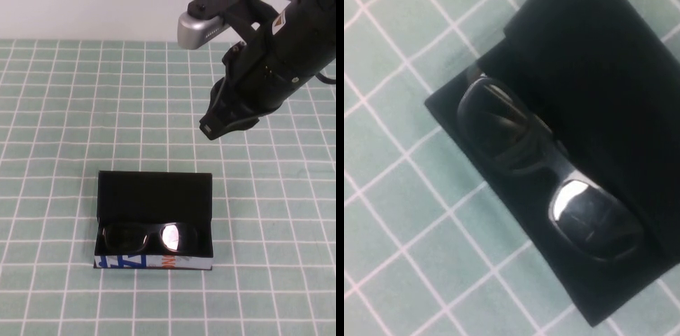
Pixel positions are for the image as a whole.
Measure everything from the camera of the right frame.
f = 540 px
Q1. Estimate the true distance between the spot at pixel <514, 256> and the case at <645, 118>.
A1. 12.2 cm.

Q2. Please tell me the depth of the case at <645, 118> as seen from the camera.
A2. 28.8 cm.

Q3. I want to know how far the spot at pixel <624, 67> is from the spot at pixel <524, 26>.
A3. 6.4 cm.

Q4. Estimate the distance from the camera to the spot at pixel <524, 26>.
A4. 31.2 cm.

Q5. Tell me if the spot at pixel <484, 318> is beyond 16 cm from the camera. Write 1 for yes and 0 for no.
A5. 1

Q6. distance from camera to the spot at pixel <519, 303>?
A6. 34.3 cm.

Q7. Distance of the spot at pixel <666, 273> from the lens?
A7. 33.1 cm.

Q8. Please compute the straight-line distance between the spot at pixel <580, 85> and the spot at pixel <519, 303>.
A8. 14.2 cm.

